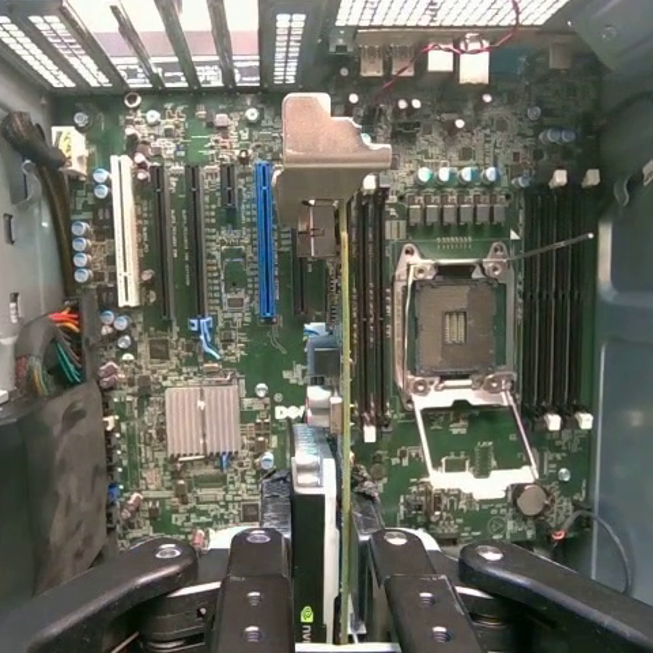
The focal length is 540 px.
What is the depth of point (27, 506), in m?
0.216
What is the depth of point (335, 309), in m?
0.327
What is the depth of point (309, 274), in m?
0.325
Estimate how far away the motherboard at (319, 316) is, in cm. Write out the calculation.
Real size: about 30.5 cm
Edges: (102, 341), (591, 287)
Size in pixels = sqrt((591 - 102)^2 + (341 - 287)^2) = 492 px
Depth = focal length * real size / size in pixels = 540 * 30.5 / 492 = 33.5 cm
